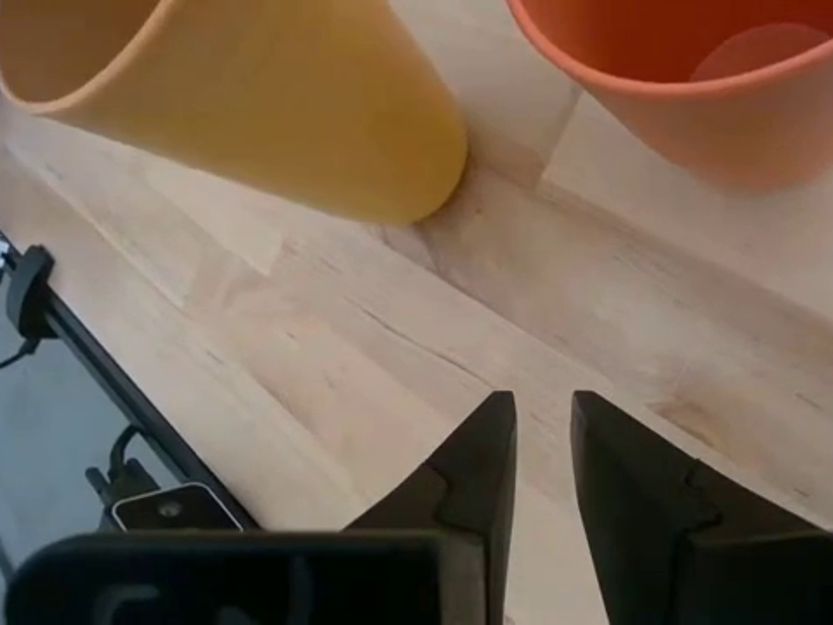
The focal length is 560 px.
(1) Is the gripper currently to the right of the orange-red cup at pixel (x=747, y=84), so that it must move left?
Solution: No
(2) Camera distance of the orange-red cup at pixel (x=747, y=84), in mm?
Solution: 80
